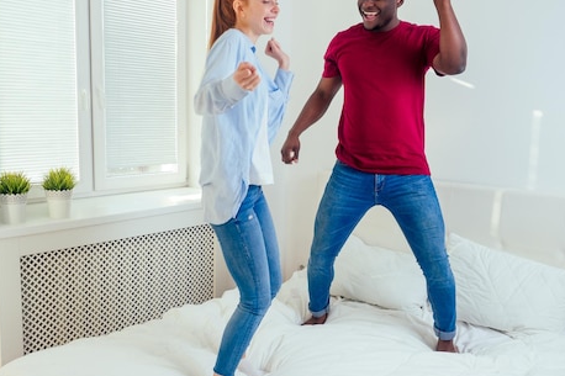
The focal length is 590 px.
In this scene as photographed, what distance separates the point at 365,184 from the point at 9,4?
1.63 m

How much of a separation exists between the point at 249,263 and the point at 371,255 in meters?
1.02

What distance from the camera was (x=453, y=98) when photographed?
2581 millimetres

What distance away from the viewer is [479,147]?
2538 millimetres

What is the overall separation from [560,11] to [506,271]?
3.32 ft

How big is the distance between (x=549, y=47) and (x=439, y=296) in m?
1.08

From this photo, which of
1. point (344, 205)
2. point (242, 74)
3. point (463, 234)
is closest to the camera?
point (242, 74)

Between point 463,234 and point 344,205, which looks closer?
point 344,205

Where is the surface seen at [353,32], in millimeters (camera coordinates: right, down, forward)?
(251, -553, 2100)

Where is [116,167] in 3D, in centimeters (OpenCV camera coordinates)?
(-81, -10, 281)

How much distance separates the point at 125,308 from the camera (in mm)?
2538

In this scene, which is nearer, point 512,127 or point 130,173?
point 512,127

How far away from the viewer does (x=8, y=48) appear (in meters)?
2.36

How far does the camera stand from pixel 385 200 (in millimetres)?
2052

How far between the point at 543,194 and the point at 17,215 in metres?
2.02

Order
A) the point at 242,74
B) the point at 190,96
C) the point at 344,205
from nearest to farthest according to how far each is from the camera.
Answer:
the point at 242,74
the point at 344,205
the point at 190,96

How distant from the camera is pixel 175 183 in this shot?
3.08m

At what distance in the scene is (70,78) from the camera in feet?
8.46

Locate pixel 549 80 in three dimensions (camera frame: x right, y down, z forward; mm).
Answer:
(1036, -418, 2349)

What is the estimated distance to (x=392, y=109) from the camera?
2031 millimetres

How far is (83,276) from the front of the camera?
2.38 metres

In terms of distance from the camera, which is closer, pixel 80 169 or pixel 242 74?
pixel 242 74

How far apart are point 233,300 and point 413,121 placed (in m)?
0.99
